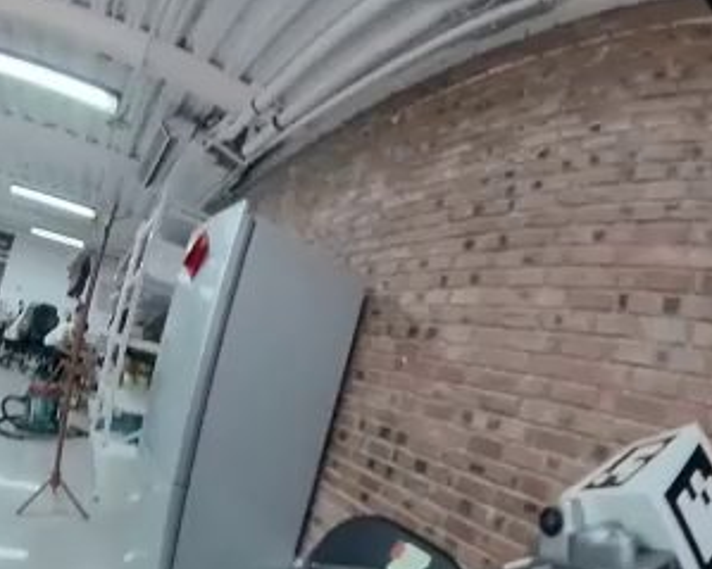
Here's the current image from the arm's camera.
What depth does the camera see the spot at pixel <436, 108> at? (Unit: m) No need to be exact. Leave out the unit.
1.4

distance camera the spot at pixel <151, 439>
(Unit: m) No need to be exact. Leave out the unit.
1.0

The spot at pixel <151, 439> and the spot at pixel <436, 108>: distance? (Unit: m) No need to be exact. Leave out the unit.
1.6

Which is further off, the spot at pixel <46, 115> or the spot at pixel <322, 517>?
spot at pixel <46, 115>

